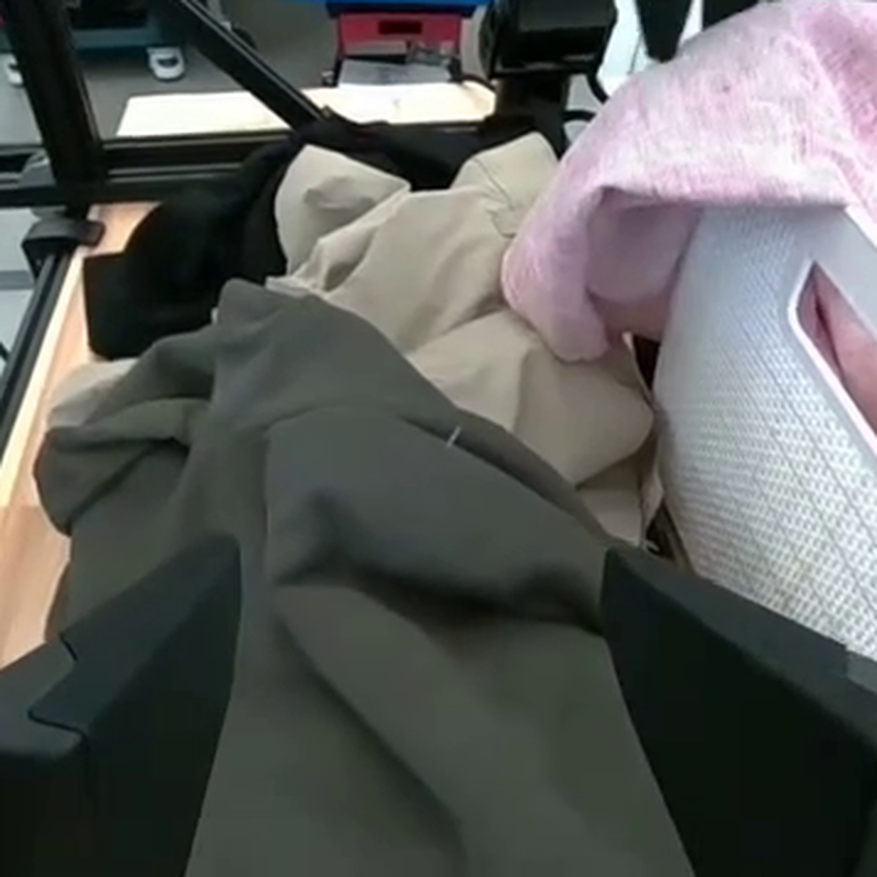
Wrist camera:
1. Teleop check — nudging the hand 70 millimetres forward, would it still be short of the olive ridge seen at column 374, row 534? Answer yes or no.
yes
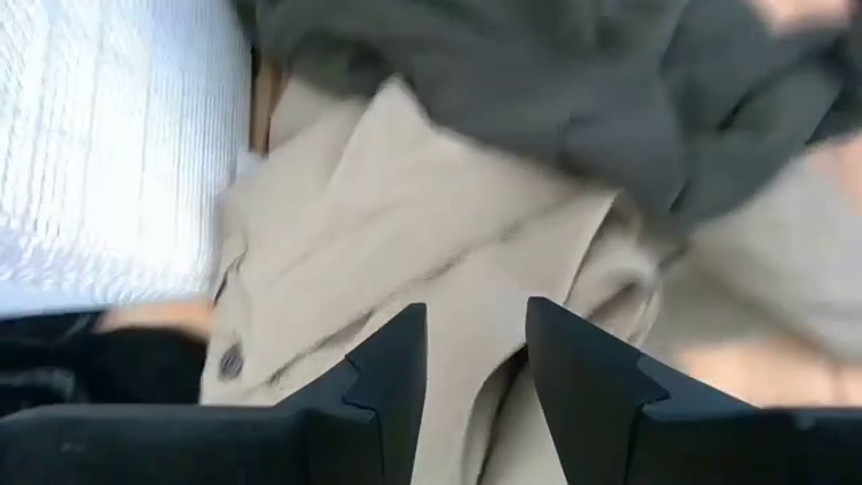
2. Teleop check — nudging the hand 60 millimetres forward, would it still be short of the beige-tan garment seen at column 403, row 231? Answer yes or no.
yes
